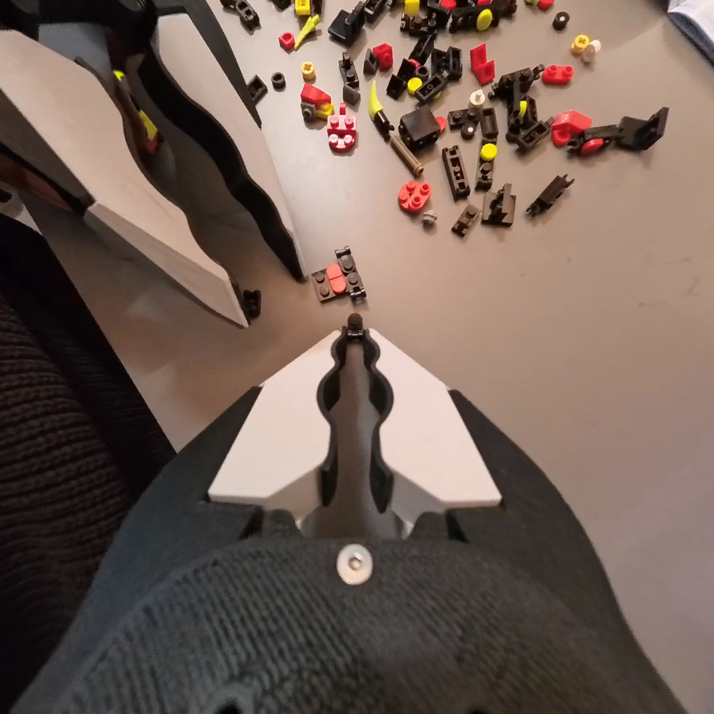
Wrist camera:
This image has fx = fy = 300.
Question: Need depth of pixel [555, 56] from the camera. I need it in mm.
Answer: 171 mm

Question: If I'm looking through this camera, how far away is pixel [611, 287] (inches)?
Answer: 6.2 in

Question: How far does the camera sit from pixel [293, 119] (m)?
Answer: 0.173 m

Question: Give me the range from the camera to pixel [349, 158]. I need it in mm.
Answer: 170 mm

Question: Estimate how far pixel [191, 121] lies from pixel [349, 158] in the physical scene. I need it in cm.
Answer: 8.2 cm

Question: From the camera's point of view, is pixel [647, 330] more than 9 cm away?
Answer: yes

